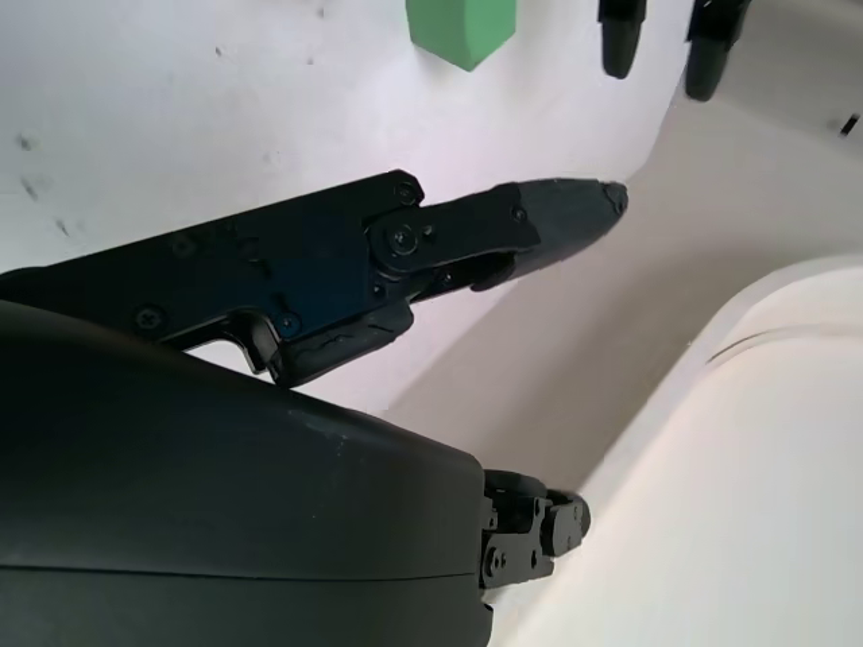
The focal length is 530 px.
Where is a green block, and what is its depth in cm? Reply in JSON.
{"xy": [460, 30], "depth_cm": 29.7}
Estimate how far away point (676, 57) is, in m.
0.721
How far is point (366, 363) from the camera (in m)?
0.552
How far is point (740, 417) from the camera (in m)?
0.656
